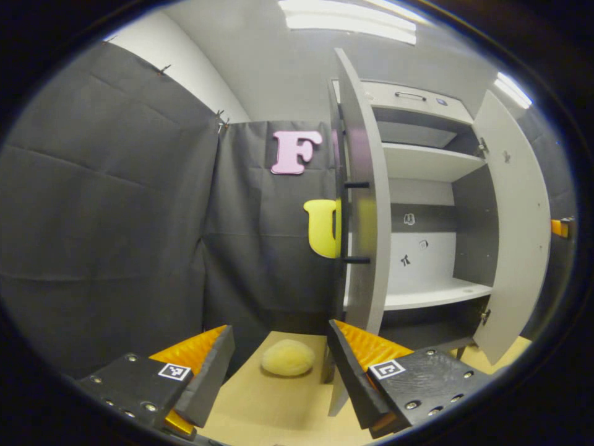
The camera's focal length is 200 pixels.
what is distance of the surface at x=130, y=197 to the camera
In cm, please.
54.0
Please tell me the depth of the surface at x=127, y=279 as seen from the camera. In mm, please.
491
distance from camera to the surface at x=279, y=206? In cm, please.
99.7
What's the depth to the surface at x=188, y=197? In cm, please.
86.4
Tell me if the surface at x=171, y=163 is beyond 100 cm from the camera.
no
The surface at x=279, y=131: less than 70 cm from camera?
no
